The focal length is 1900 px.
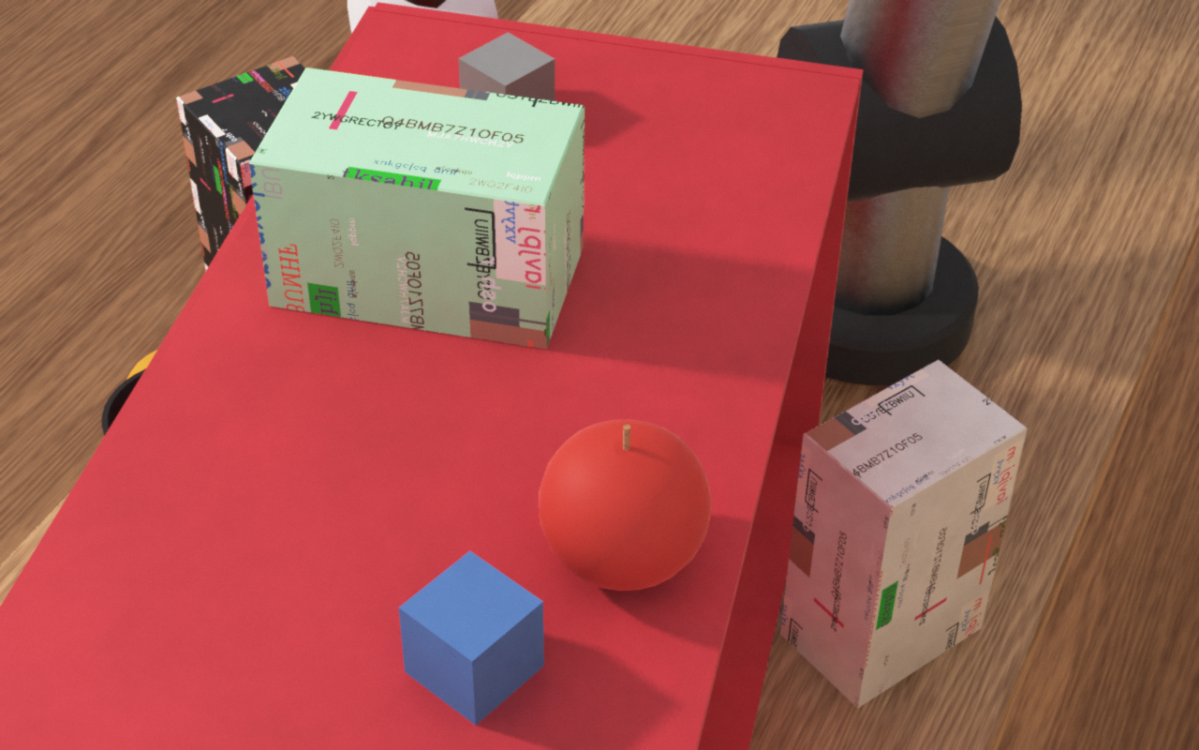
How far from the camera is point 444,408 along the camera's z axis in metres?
0.76

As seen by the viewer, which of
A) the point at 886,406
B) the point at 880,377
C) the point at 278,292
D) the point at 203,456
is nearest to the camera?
the point at 203,456

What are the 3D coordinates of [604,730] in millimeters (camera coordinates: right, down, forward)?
(2, 120, 643)

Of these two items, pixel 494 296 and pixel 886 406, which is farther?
pixel 886 406

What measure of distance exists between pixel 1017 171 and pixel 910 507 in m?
0.50

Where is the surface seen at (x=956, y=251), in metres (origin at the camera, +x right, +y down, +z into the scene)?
(0.225, -0.078, 1.198)

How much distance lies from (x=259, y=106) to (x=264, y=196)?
289 millimetres

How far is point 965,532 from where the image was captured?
940 mm

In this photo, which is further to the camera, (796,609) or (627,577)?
(796,609)

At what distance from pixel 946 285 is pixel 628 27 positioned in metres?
0.40

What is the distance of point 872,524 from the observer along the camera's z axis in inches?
35.23

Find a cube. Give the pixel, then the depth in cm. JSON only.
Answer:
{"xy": [472, 637], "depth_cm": 62.8}

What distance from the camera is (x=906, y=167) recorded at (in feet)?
3.48

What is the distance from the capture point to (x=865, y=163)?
1051mm

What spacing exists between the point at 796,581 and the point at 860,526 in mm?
83

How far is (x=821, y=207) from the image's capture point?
0.86m

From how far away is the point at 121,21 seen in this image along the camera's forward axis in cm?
290.9

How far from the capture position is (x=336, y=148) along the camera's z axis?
0.76 m
